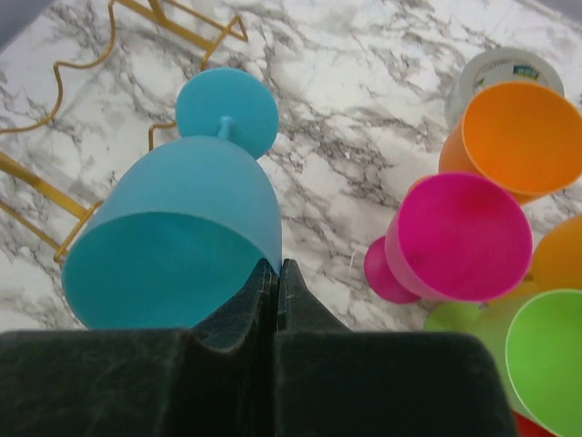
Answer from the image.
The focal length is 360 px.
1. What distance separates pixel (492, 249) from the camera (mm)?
It's about 251 millimetres away.
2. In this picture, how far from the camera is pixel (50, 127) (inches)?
Pixel (50, 127) sits about 17.4 inches away.
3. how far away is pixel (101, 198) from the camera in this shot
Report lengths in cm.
Looks like 41.7 centimetres.
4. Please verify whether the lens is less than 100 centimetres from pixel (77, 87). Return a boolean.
true
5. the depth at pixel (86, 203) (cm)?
41.6 centimetres or so.
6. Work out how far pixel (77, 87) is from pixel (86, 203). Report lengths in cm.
I'd say 16.0 centimetres.
